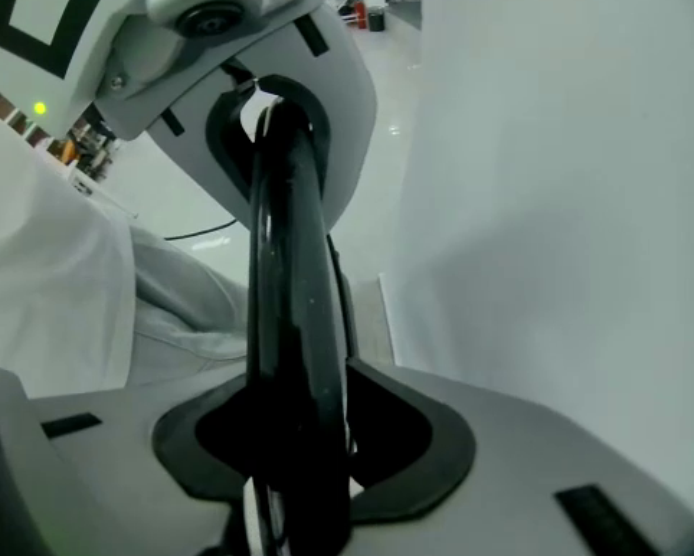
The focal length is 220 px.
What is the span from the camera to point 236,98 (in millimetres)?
59

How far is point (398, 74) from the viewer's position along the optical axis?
1.551m

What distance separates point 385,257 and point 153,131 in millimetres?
1073

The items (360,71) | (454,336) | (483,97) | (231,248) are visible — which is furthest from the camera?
(231,248)

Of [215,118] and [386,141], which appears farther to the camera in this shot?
[386,141]

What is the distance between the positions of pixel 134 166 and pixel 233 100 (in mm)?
3283

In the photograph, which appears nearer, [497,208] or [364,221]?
[497,208]

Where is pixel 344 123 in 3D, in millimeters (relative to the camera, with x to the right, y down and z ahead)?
(1, -60, 72)

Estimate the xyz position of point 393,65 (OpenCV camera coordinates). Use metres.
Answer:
(0.564, -2.089, 1.608)

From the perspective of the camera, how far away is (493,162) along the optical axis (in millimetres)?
152

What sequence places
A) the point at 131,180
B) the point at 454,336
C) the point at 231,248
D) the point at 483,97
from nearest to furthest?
1. the point at 483,97
2. the point at 454,336
3. the point at 231,248
4. the point at 131,180

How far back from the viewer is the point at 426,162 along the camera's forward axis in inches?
11.10

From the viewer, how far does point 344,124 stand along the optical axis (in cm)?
7.3

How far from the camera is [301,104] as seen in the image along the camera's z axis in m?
0.064

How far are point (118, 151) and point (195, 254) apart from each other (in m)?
3.235

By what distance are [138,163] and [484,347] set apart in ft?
11.031

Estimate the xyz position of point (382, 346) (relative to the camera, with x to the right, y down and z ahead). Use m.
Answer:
(0.162, 0.308, 0.984)

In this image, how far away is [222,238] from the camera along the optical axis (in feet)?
4.038

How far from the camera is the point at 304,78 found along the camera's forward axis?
5.5cm

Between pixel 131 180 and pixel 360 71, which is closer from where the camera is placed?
pixel 360 71

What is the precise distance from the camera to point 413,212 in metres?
0.389

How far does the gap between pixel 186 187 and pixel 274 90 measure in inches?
78.89

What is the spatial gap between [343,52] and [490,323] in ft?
0.788
